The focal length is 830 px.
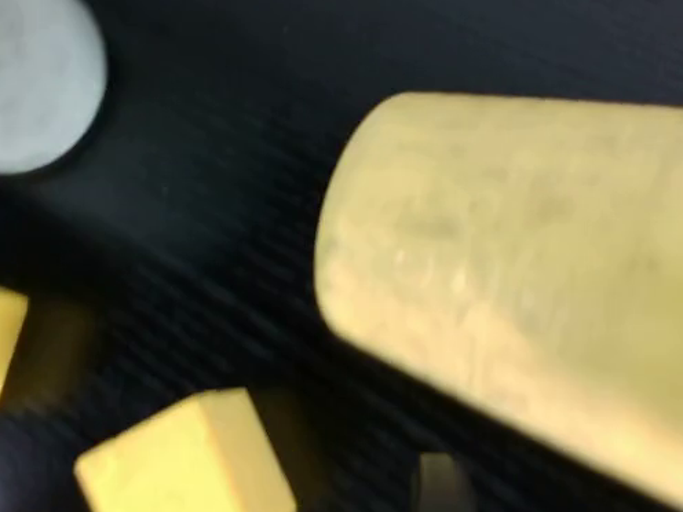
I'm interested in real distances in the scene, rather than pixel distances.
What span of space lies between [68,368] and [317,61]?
0.354 ft

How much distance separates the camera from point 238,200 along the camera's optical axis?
0.731 feet

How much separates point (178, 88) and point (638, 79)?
11.9 cm

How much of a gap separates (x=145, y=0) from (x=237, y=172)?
0.191ft

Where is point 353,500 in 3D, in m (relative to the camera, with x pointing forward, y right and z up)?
(0.207, 0.003, -0.061)

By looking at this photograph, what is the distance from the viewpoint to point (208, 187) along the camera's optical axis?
0.23 meters

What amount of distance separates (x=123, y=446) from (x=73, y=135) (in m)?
0.09

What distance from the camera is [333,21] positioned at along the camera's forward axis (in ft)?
0.73

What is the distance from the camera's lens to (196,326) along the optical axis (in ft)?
0.72

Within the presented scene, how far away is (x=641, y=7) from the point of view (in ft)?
0.67

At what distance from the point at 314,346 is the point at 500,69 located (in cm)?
8.4

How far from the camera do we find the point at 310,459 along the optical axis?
8.28 inches

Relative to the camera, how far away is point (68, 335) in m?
0.23

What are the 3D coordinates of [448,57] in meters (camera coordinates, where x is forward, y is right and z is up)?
(0.215, 0.027, 0.051)

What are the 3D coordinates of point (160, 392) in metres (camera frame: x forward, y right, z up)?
(0.221, -0.049, -0.037)

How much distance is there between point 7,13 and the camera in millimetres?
183

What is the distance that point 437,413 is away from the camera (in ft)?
0.67
